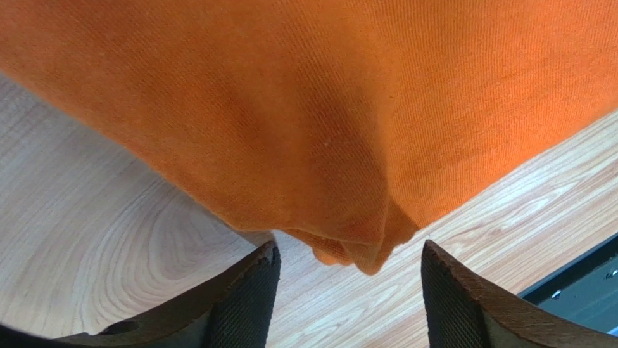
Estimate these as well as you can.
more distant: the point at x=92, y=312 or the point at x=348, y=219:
the point at x=92, y=312
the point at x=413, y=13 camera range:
10 centimetres
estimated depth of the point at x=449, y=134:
12 centimetres
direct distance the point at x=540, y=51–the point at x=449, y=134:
3 centimetres
